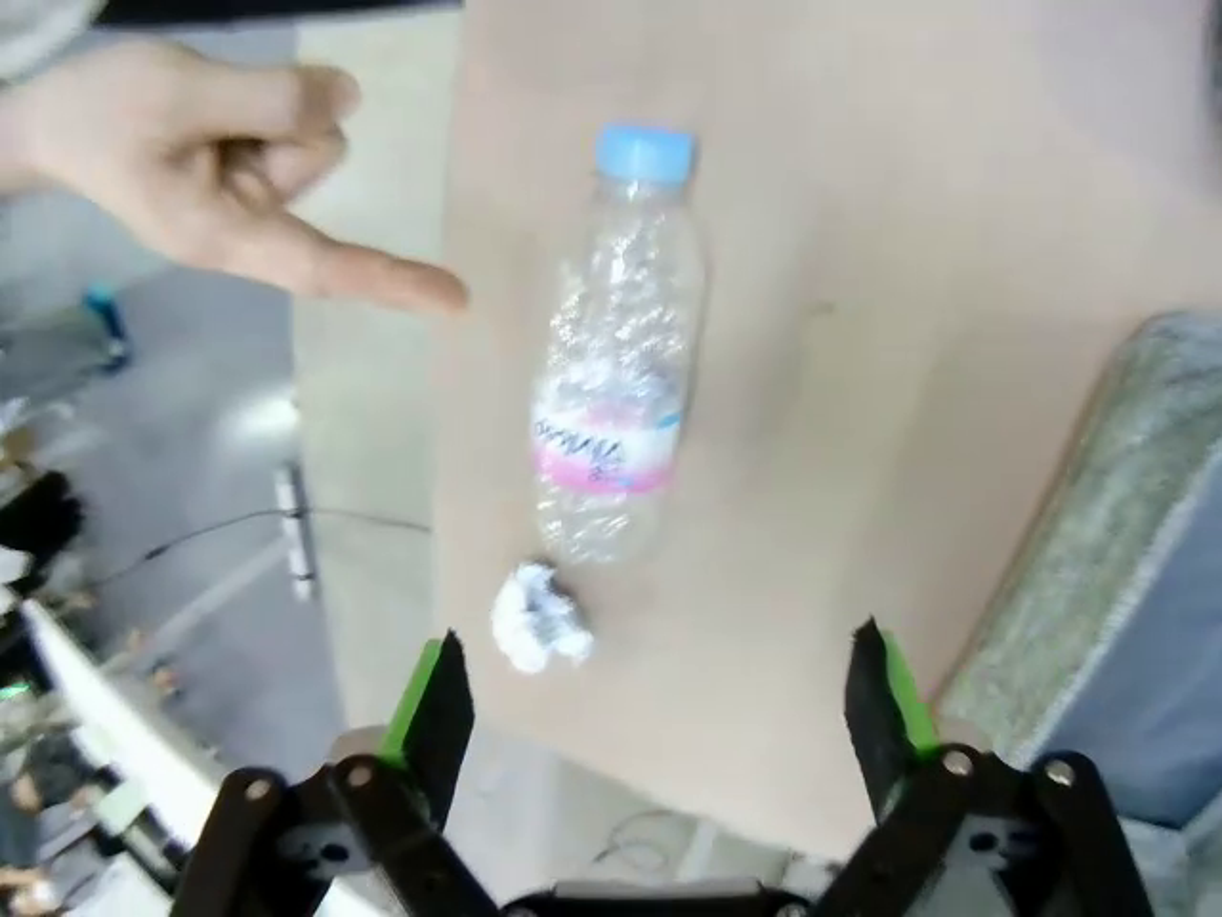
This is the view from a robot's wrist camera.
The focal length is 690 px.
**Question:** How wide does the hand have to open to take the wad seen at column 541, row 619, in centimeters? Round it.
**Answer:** The wad seen at column 541, row 619: about 5 centimeters.

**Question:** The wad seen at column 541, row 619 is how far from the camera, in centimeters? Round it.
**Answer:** Estimated at 35 centimeters.

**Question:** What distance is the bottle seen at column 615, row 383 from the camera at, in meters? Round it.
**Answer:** That's 0.24 meters.

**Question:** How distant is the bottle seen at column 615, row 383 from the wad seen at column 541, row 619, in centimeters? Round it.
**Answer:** ~16 centimeters

